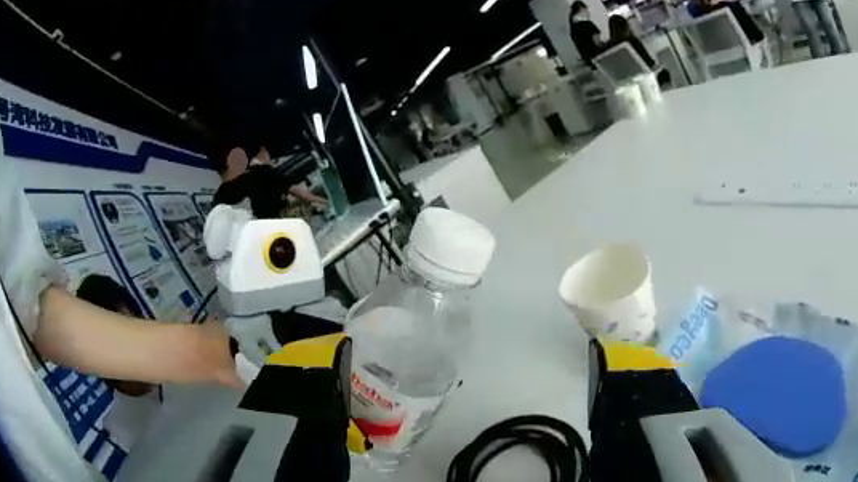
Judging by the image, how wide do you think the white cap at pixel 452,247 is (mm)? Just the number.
29
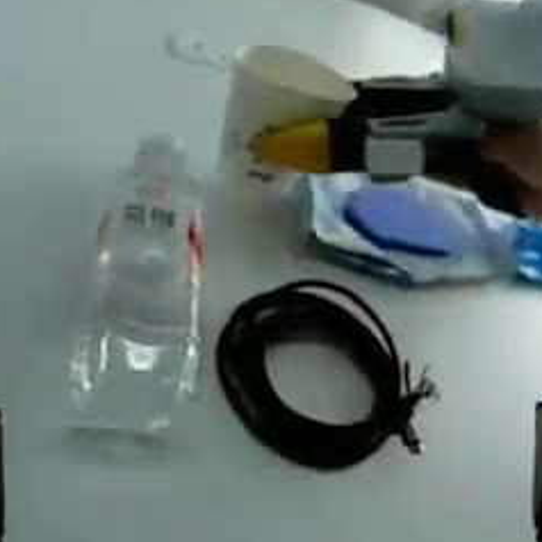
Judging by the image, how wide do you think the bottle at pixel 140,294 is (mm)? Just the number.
45
